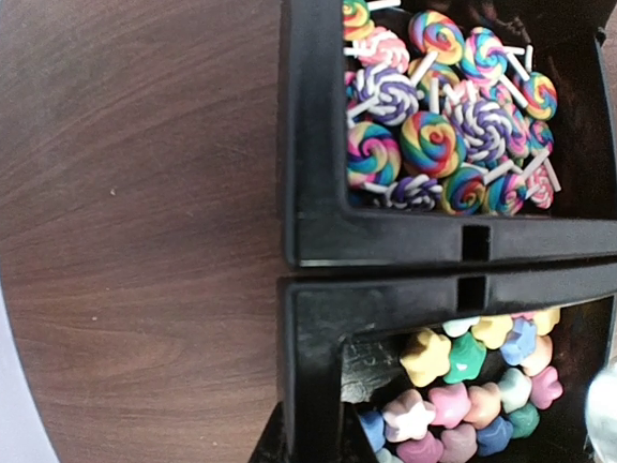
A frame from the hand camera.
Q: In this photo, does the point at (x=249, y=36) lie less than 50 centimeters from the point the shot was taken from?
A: yes
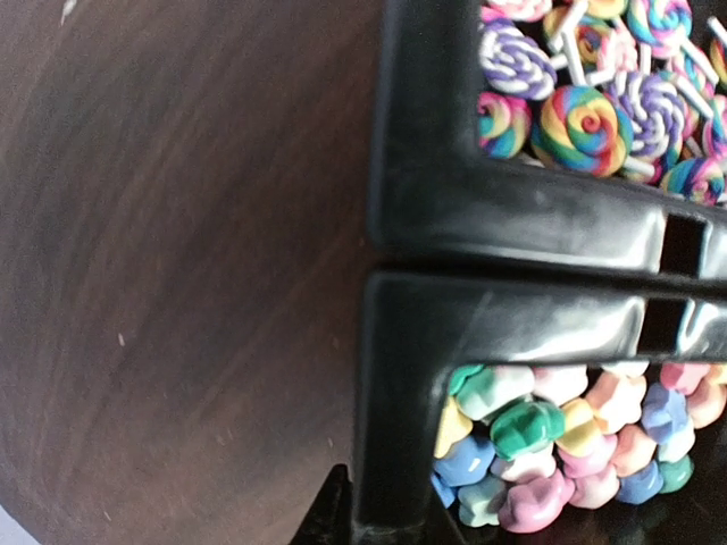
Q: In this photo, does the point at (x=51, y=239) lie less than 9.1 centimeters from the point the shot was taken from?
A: no
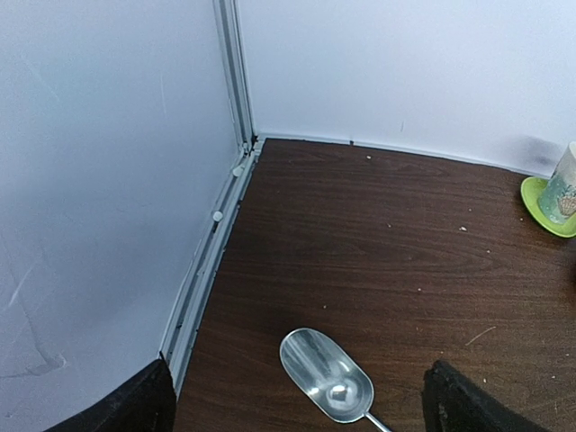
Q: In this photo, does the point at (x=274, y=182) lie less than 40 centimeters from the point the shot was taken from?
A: no
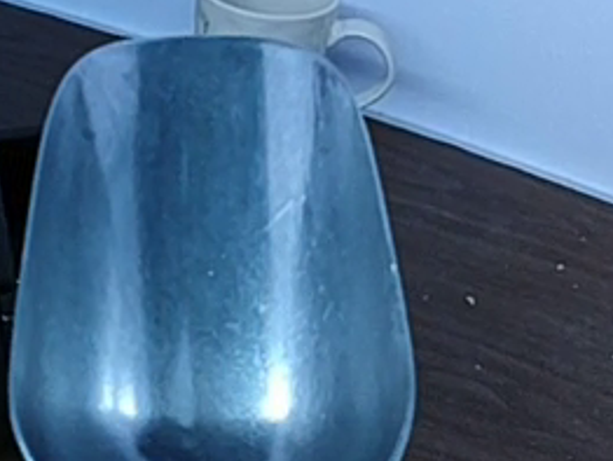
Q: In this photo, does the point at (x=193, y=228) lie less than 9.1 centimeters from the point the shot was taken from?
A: no
